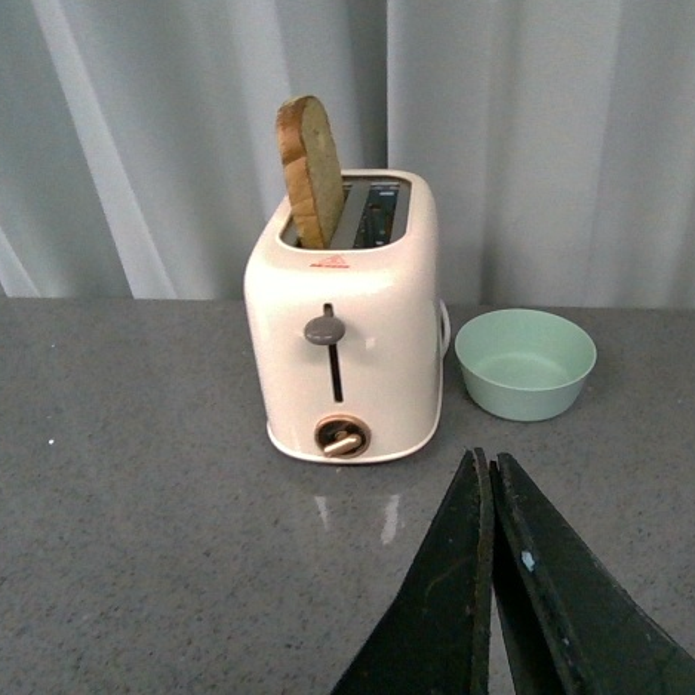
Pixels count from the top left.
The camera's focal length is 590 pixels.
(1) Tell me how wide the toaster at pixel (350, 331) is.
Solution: Approximately 13.0 centimetres.
